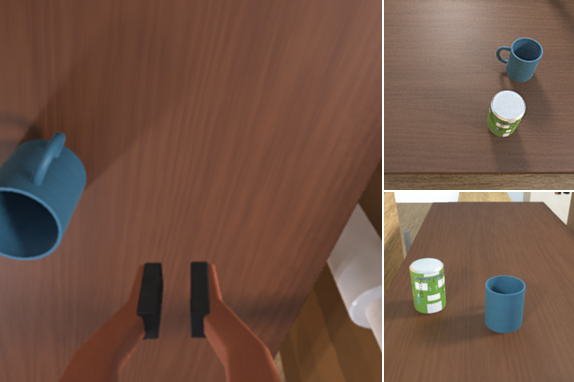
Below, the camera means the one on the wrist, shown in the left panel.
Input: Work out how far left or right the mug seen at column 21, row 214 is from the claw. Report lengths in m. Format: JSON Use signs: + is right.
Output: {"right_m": -0.177}
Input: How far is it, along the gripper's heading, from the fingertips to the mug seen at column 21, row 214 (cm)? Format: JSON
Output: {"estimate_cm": 21.7}
